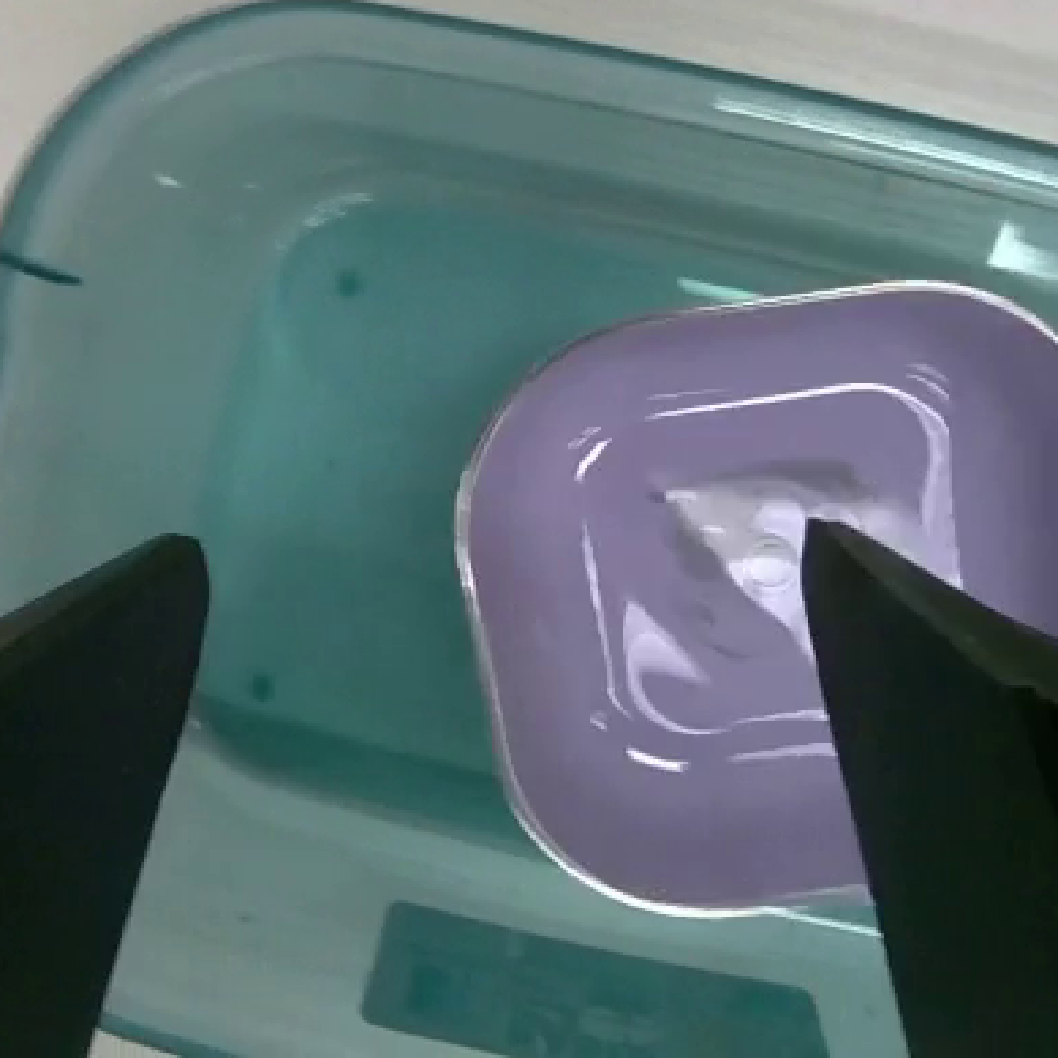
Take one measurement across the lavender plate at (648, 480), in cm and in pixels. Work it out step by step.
Actual size ≈ 14.2 cm
Edges: (763, 303), (843, 888)
Size in pixels = √((843 − 763)² + (888 − 303)²) = 590 px
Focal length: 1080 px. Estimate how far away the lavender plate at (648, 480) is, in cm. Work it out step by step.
Depth = focal length × actual size / size in pixels = 1080 × 14.2 / 590 = 26.0 cm
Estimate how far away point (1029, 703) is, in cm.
8.4
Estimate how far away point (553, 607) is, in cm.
26.5
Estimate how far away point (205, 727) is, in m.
0.332
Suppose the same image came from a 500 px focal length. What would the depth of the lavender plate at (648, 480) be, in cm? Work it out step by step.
Depth = focal length × actual size / size in pixels = 500 × 14.2 / 590 = 12.0 cm
